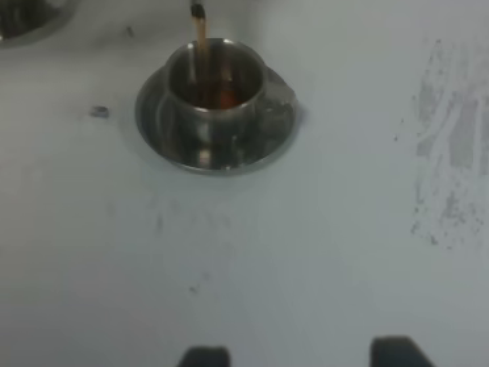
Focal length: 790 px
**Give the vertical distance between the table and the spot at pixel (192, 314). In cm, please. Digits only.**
0.0

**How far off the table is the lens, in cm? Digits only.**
35.1

